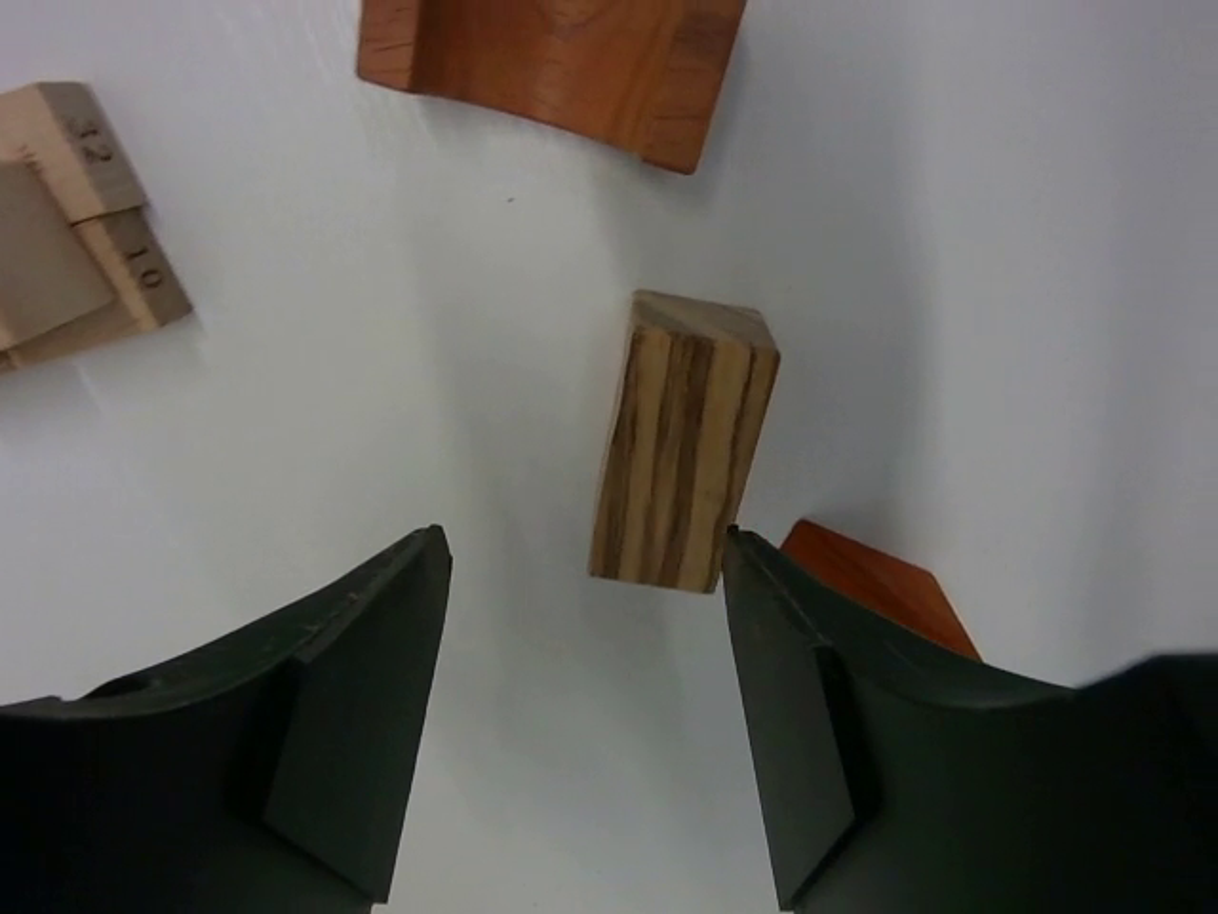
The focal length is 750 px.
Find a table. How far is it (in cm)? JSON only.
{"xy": [990, 248], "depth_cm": 16.2}
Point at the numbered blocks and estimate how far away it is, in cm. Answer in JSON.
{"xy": [86, 219], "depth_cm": 15.3}
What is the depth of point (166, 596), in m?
0.215
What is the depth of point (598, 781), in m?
0.243
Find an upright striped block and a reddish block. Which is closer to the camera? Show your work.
Upright striped block: pixel (682, 448), depth ≈ 15.4 cm
Reddish block: pixel (885, 581), depth ≈ 18.5 cm
Depths: 15.4 < 18.5
Closer to the camera: upright striped block
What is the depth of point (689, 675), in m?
0.220
